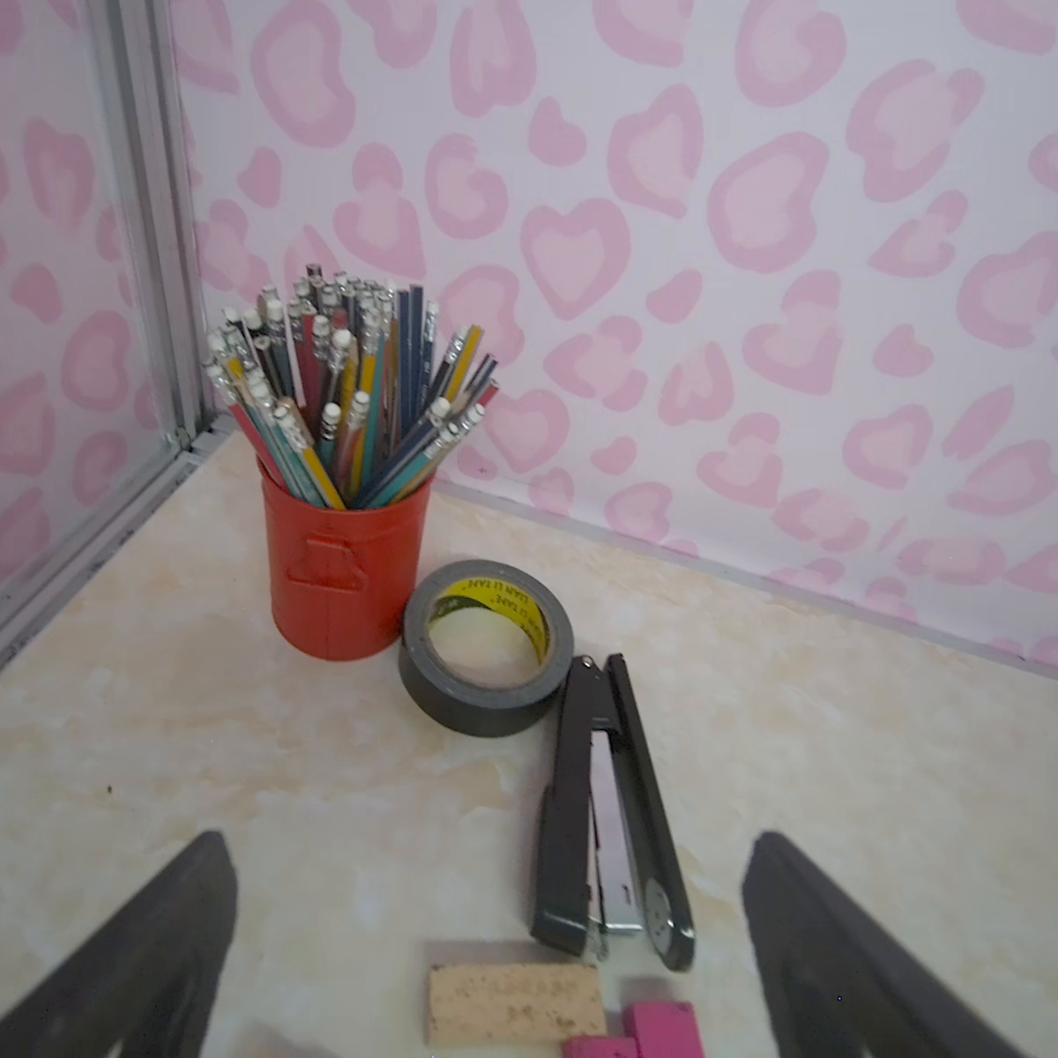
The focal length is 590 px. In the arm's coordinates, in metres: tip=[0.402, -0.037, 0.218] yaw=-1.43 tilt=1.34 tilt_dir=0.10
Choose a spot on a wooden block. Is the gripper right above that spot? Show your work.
Wooden block: at (515, 1003)
Spot straight below the gripper: below the picture
Offset right in the picture ≈ 0.051 m
Offset up in the picture ≈ 0.028 m
Picture right, in the arm's axes = (cos(yaw), sin(yaw)) = (cos(-1.43), sin(-1.43)) = (0.140, -0.990)
Picture up, in the arm's axes = (-sin(yaw), cos(yaw)) = (0.990, 0.140)
Move = offset right × picture right + offset up × picture up = 0.051 × (0.140, -0.990) + 0.028 × (0.990, 0.140) = (0.035, -0.047) m
Target = tip + move = (0.402, -0.037) + (0.035, -0.047) = (0.437, -0.084) m
Distance to move = √(0.035² + (-0.047)²) = 0.059 m
Lined up (within 0.02 m)? 0.059 ≥ 0.02, so no
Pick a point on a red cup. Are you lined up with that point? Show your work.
Red cup: at (344, 587)
Spot straight below the gripper: below the picture
Offset right in the picture ≈ -0.051 m
Offset up in the picture ≈ 0.186 m
Picture right, in the arm's axes = (cos(yaw), sin(yaw)) = (cos(-1.43), sin(-1.43)) = (0.140, -0.990)
Picture up, in the arm's axes = (-sin(yaw), cos(yaw)) = (0.990, 0.140)
Move = offset right × picture right + offset up × picture up = -0.051 × (0.140, -0.990) + 0.186 × (0.990, 0.140) = (0.177, 0.077) m
Target = tip + move = (0.402, -0.037) + (0.177, 0.077) = (0.579, 0.040) m
Distance to move = √(0.177² + 0.077²) = 0.193 m
Lined up (within 0.02 m)? 0.193 ≥ 0.02, so no
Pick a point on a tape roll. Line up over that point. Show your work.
Tape roll: at (475, 708)
Spot straight below the gripper: below the picture
Offset right in the picture ≈ 0.029 m
Offset up in the picture ≈ 0.149 m
Picture right, in the arm's axes = (cos(yaw), sin(yaw)) = (cos(-1.43), sin(-1.43)) = (0.140, -0.990)
Picture up, in the arm's axes = (-sin(yaw), cos(yaw)) = (0.990, 0.140)
Move = offset right × picture right + offset up × picture up = 0.029 × (0.140, -0.990) + 0.149 × (0.990, 0.140) = (0.152, -0.008) m
Target = tip + move = (0.402, -0.037) + (0.152, -0.008) = (0.554, -0.045) m
Distance to move = √(0.152² + (-0.008)²) = 0.152 m
Lined up to begin with (within 0.02 m)? 0.152 ≥ 0.02, so no
